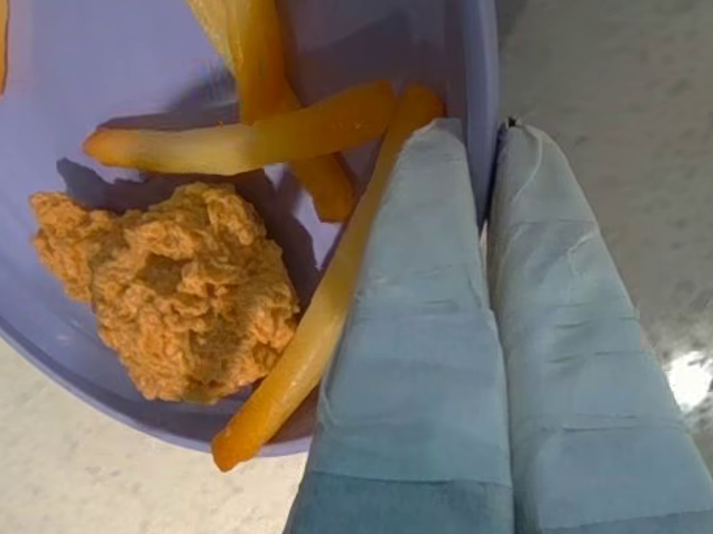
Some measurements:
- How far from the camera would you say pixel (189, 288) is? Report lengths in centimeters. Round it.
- 17 centimeters
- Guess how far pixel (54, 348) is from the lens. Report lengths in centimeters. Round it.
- 22 centimeters
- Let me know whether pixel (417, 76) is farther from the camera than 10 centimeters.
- Yes
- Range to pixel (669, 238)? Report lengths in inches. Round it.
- 7 inches
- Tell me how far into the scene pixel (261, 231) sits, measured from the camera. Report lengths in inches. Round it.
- 7 inches
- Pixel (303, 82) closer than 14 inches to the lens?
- Yes
